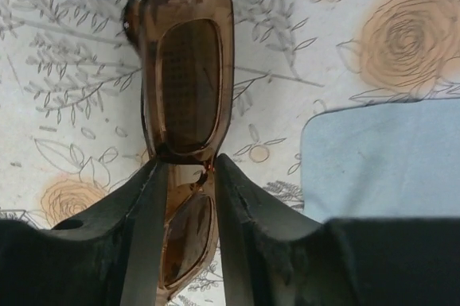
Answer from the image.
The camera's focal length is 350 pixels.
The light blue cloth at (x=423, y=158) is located 109 millimeters from the end effector's fingertips.
